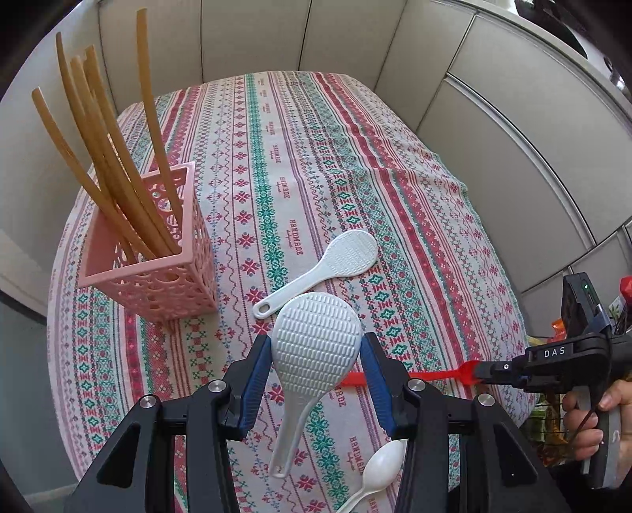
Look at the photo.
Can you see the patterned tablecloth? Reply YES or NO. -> YES.
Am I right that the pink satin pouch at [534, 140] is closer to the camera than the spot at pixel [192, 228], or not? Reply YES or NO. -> Not visible.
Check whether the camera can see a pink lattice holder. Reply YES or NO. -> YES.
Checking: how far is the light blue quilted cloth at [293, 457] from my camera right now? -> Not found.
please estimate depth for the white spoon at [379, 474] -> 0.157 m.
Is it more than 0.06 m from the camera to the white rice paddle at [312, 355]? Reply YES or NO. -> YES.
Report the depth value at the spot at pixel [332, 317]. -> 0.117 m.
